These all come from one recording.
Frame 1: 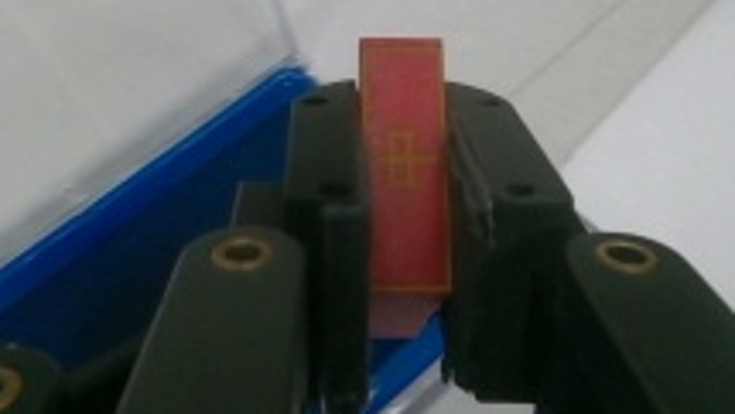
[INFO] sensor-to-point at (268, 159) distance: 18.6 centimetres
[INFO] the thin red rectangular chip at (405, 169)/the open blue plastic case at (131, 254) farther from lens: the open blue plastic case
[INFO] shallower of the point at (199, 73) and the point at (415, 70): the point at (415, 70)
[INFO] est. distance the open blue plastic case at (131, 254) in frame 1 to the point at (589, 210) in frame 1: 12.0 centimetres
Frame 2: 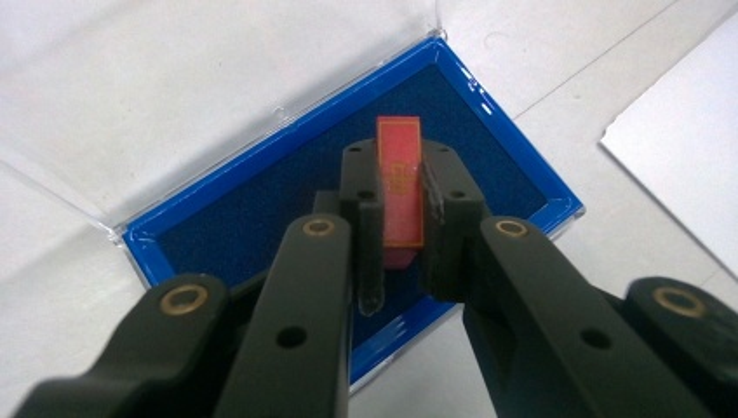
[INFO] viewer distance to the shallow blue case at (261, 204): 12.7 centimetres
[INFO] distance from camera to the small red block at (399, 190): 10.4 centimetres
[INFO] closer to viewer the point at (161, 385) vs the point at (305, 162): the point at (161, 385)
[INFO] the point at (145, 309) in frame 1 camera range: 17.0 centimetres
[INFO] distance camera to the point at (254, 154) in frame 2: 12.8 centimetres
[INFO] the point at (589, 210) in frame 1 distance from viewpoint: 20.2 centimetres
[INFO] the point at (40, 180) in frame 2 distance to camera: 14.1 centimetres
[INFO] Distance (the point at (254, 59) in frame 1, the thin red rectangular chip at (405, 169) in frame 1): 12.2 centimetres
